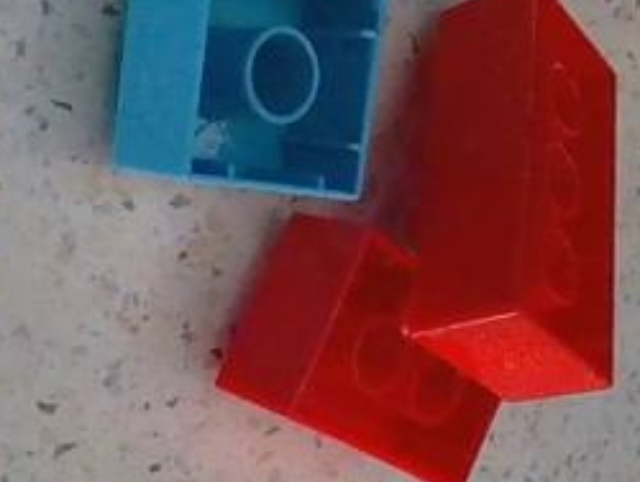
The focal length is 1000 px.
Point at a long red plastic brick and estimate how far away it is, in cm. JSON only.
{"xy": [515, 144], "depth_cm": 15.5}
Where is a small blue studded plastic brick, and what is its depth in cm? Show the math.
Location: (254, 37)
Opposite edges: (124, 43), (375, 76)
Span in pixels = sqrt((375 - 124)**2 + (76 - 43)**2) = 253 px
True span ~ 3.6 cm
Distance = focal length * true span / span in pixels = 1000 * 3.6 / 253 = 14.2 cm
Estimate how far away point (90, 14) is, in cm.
13.9
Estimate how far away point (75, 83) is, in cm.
14.0
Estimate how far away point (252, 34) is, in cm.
13.2
